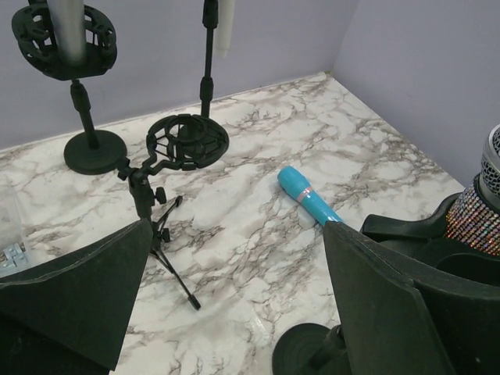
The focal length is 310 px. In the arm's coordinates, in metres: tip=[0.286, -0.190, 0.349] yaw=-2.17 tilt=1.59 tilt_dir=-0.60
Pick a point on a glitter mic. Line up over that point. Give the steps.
Glitter mic: pixel (473, 218)
Spot straight below the gripper: (204, 370)
Error right in the image ≈ 0.126 m
Error up in the image ≈ 0.012 m
Image right, in the arm's axes = (cos(yaw), sin(yaw)) = (cos(-2.17), sin(-2.17)) = (-0.564, -0.826)
Image up, in the arm's axes = (-sin(yaw), cos(yaw)) = (0.826, -0.564)
Move = error right × image right + error up × image up = 0.126 × (-0.564, -0.826) + 0.012 × (0.826, -0.564) = (-0.061, -0.111) m
New position = tip + move = (0.286, -0.190) + (-0.061, -0.111) = (0.225, -0.301) m
Distance to move = √((-0.061)² + (-0.111)²) = 0.127 m
Lined up before the move (within 0.02 m)? 0.127 ≥ 0.02, so no
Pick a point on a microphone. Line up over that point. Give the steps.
Microphone: pixel (68, 16)
Spot straight below the gripper: (204, 370)
Error right in the image ≈ -0.185 m
Error up in the image ≈ 0.266 m
Image right, in the arm's axes = (cos(yaw), sin(yaw)) = (cos(-2.17), sin(-2.17)) = (-0.564, -0.826)
Image up, in the arm's axes = (-sin(yaw), cos(yaw)) = (0.826, -0.564)
Move = error right × image right + error up × image up = -0.185 × (-0.564, -0.826) + 0.266 × (0.826, -0.564) = (0.324, 0.003) m
New position = tip + move = (0.286, -0.190) + (0.324, 0.003) = (0.610, -0.187) m
Distance to move = √(0.324² + 0.003²) = 0.324 m
Lined up before the move (within 0.02 m)? 0.324 ≥ 0.02, so no
